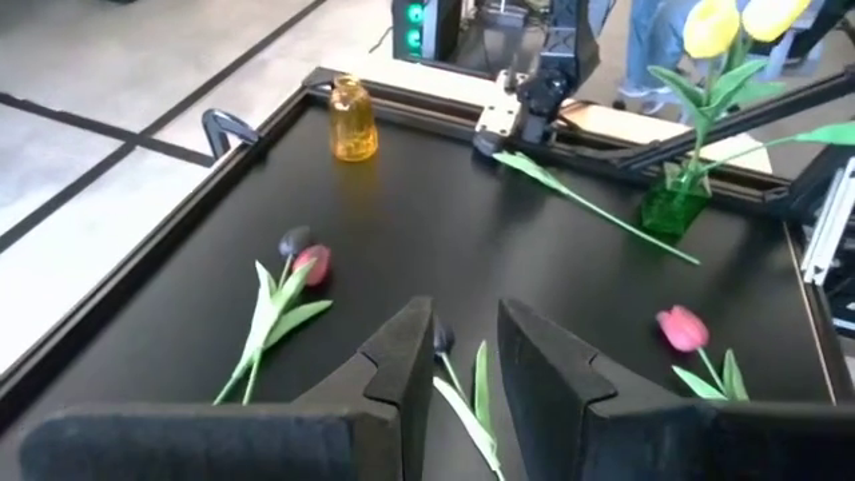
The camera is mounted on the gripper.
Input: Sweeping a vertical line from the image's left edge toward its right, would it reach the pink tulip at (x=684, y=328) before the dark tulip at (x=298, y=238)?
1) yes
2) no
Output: 2)
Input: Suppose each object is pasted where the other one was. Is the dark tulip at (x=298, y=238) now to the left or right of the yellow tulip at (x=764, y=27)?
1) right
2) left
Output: 1)
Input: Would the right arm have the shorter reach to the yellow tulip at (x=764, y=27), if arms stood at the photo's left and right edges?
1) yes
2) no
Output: 1)
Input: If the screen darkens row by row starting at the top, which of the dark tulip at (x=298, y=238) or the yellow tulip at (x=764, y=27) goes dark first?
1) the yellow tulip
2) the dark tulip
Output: 1)
